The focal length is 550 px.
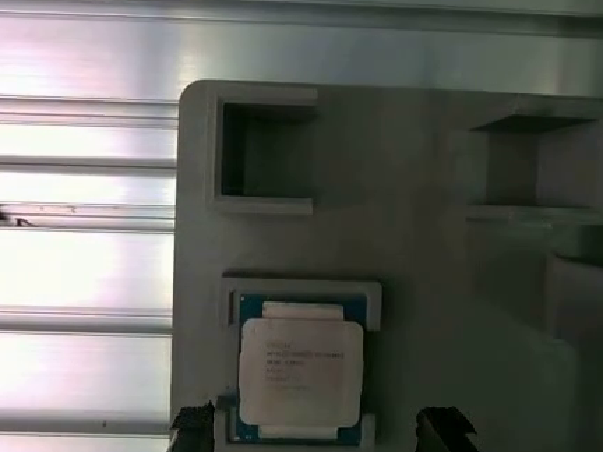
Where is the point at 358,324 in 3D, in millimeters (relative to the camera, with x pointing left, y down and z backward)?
(-20, 34, -195)

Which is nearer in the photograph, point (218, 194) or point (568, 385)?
point (218, 194)

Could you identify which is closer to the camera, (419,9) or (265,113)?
(265,113)

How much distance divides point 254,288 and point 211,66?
0.084 metres

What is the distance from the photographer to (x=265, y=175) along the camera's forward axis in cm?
20.3

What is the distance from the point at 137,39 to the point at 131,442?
155mm

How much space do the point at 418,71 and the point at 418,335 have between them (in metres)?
0.100

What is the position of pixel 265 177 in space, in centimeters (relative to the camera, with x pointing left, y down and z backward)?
(1.3, -1.8, -20.3)

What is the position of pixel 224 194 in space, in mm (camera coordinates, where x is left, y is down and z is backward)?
(24, -10, -171)

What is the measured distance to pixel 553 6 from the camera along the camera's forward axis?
0.694ft

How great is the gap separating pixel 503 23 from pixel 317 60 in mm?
74

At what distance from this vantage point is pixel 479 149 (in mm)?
207

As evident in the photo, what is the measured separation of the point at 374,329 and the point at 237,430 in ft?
0.199

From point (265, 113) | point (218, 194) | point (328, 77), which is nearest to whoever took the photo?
point (218, 194)

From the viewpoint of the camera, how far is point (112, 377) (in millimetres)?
211

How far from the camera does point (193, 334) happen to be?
8.06 inches

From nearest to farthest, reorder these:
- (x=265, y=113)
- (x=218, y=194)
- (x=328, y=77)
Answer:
(x=218, y=194) < (x=265, y=113) < (x=328, y=77)

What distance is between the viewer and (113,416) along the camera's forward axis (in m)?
0.213

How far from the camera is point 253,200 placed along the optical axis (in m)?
0.166

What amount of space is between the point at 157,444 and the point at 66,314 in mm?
61

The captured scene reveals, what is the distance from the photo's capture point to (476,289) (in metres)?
0.211

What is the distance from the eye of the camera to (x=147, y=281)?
20.9 centimetres
